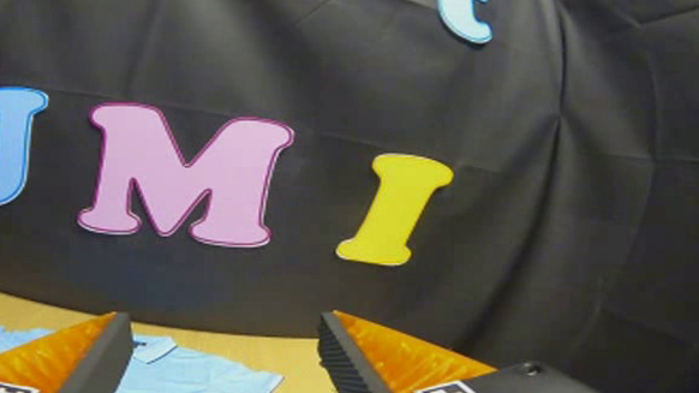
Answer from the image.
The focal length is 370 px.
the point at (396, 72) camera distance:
24 inches
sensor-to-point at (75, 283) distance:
22 inches
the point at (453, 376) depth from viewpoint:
4 inches
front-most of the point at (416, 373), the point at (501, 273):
the point at (416, 373)
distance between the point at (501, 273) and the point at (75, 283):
42 inches
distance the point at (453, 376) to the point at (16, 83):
28 inches
